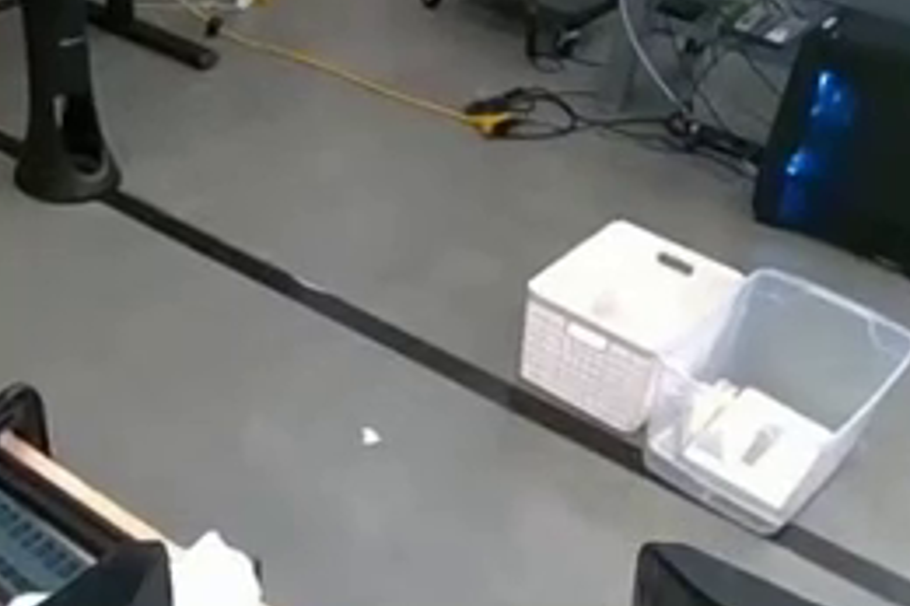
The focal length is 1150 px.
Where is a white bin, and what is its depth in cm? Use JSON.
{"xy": [803, 355], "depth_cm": 234.0}
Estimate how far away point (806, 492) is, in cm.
218.0
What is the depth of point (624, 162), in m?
3.281
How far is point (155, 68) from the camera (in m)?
3.566
